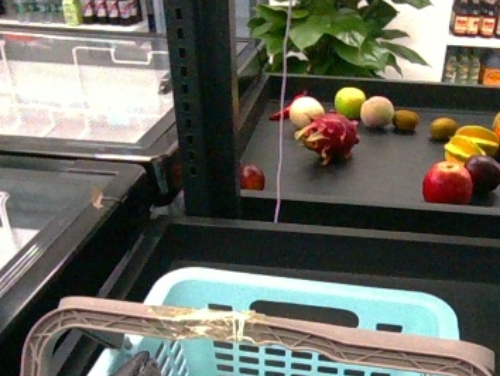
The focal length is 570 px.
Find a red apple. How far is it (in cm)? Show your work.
Position in the image: (448, 183)
Edge pixels: (423, 181), (472, 184)
Size in pixels = sqrt((472 - 423)^2 + (184 - 181)^2) = 49 px
Real size ≈ 9.6 cm
Depth = focal length * real size / size in pixels = 570 * 9.6 / 49 = 111.7 cm
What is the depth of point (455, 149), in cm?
129.5
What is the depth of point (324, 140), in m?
1.234
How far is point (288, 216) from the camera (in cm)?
100.7
